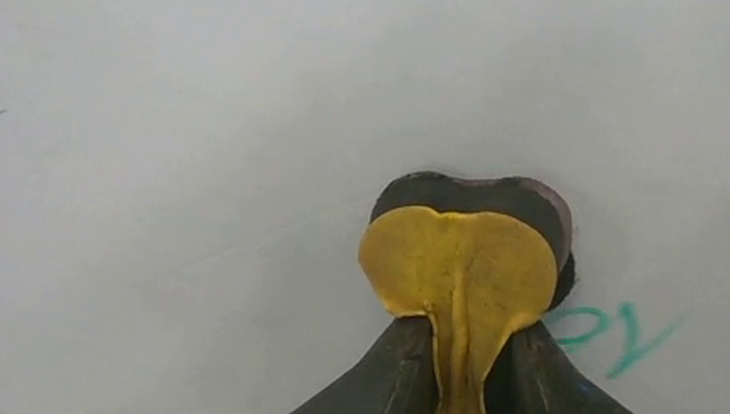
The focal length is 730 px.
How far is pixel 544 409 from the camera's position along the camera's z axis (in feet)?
0.291

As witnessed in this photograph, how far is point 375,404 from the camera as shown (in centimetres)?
9.3

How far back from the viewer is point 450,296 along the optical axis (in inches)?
5.02

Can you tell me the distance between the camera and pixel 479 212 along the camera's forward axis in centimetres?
12.8

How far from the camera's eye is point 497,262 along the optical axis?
0.124 meters

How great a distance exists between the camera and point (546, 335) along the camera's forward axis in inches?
4.82

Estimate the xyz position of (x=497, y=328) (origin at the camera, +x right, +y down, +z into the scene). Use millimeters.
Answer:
(23, 21, 125)

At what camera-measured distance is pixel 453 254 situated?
0.415 feet

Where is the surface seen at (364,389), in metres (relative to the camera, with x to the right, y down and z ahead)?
(0.000, 0.025, 0.099)

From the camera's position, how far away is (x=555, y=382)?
98 millimetres

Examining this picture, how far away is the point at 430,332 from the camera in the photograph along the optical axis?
0.412 feet

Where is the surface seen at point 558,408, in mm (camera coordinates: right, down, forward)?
(24, 25, 88)
